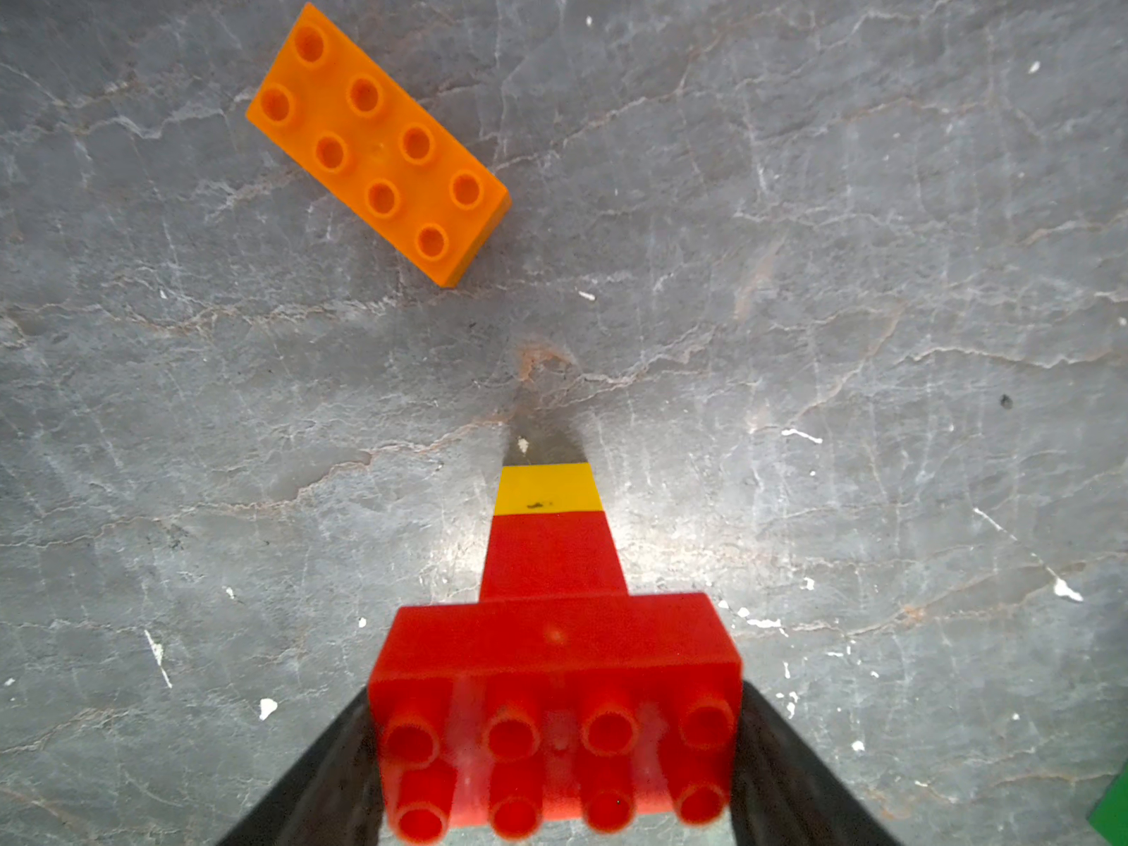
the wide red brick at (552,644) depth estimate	8.8 centimeters
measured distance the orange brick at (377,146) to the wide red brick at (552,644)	12.4 centimeters
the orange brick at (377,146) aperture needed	3.2 centimeters
